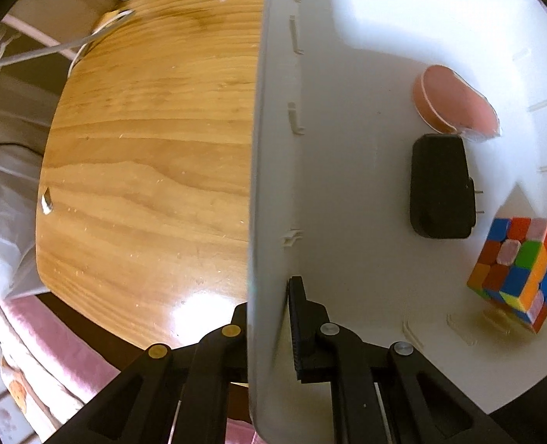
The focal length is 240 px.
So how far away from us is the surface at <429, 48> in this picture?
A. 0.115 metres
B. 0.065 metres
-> A
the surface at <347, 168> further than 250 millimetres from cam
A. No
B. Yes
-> A
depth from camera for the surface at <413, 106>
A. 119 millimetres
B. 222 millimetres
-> A
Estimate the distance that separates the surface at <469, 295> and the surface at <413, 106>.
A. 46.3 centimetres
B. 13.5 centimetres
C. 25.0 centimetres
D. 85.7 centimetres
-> B
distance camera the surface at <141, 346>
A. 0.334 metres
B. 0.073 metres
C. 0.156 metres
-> C
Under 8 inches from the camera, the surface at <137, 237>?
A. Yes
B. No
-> A
